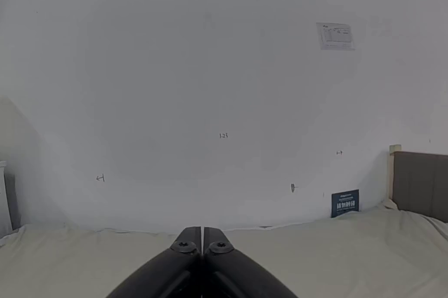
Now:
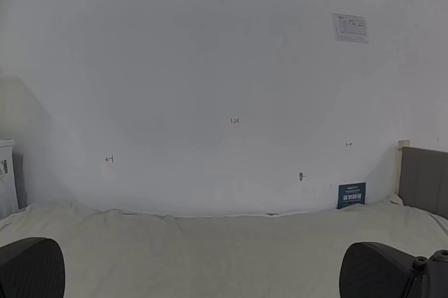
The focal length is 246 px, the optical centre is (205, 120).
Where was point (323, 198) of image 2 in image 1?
[316, 207]
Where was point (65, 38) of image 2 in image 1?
[52, 58]
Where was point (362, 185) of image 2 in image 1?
[356, 192]
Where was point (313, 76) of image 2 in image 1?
[300, 87]
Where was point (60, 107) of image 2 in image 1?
[49, 128]
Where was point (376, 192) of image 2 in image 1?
[370, 198]
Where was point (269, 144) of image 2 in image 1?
[259, 157]
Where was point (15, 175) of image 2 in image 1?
[8, 196]
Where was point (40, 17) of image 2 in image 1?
[27, 37]
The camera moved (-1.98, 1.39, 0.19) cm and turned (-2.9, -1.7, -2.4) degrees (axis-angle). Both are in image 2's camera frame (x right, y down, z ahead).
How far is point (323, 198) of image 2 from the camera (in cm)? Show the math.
Match in image 1: (316, 207)
Lens distortion: too large to triangulate
Estimated depth ~ 108.4 cm
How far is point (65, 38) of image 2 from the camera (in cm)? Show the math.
Match in image 1: (52, 58)
Lens distortion: too large to triangulate
Estimated depth ~ 106.8 cm
